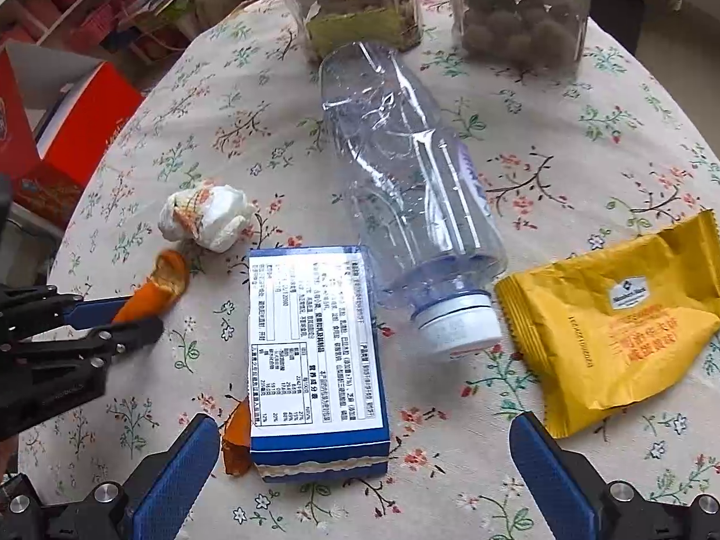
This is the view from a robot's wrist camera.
what depth is the blue-and-white carton @ x=314, y=358 at
I need it in inches. Tell me briefly.
5.8 inches from the camera.
what depth is the yellow wrapper @ x=623, y=329 at
I need it in inches. Tell me briefly.
5.3 inches from the camera.
Before the grasp: does the blue-and-white carton @ x=314, y=358 fit within a 1 inch grip aperture? Yes or no?
No
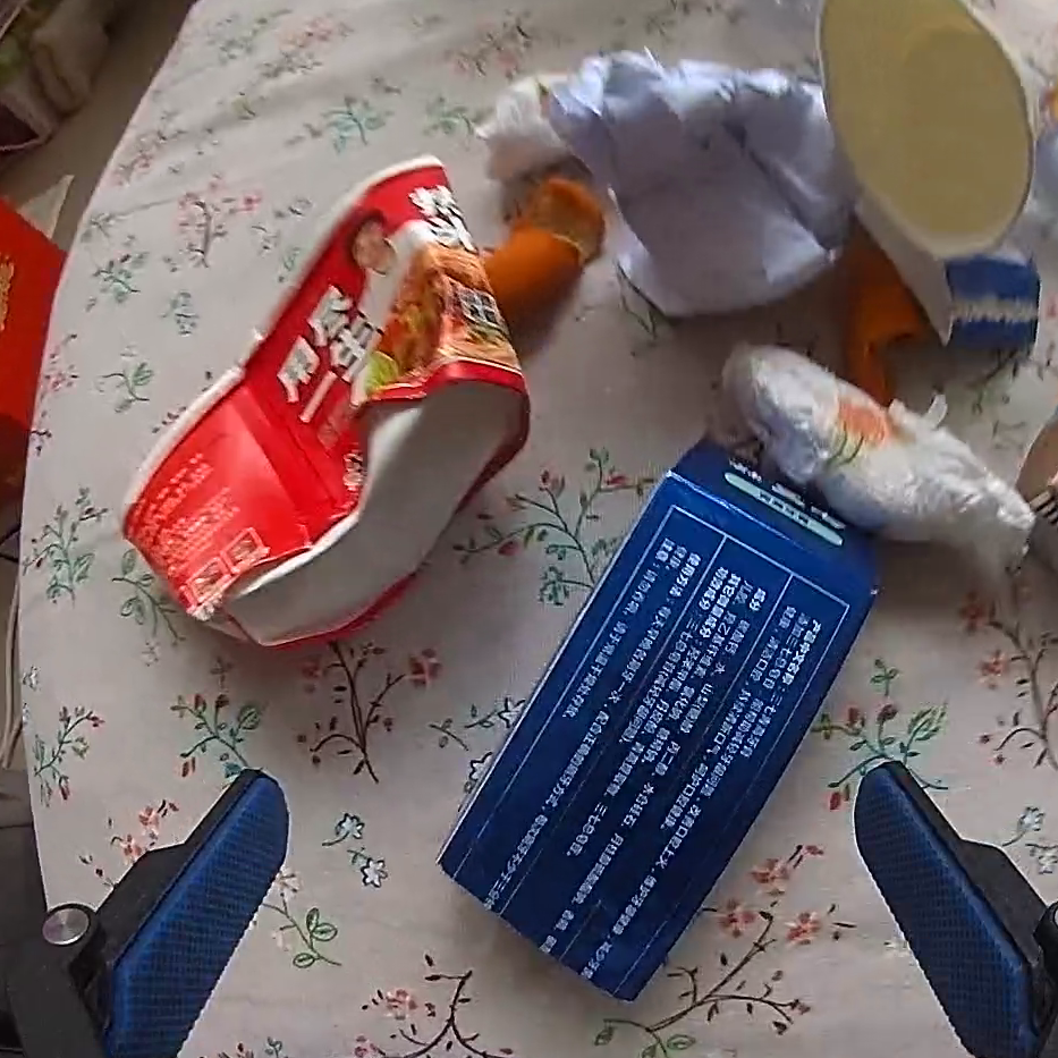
what depth is the blue carton @ x=660, y=728 at
I need it in inches. Tell me briefly.
5.8 inches from the camera.
Before the grasp: does the blue carton @ x=660, y=728 fit within a 4 inches grip aperture? Yes or no?
Yes
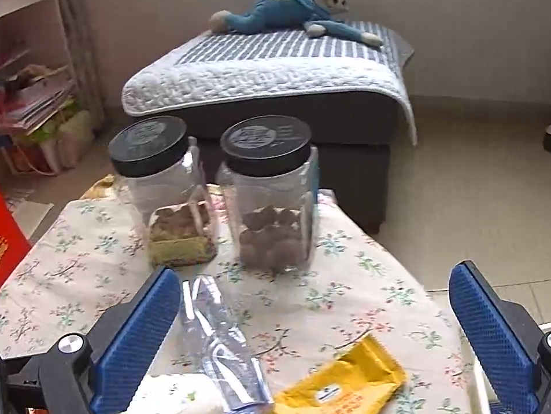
what depth is the jar @ x=270, y=212 at
I need it in inches. Tell me briefly.
14.2 inches from the camera.
Before the grasp: does the jar @ x=270, y=212 fit within a 5 inches grip aperture? Yes or no?
Yes
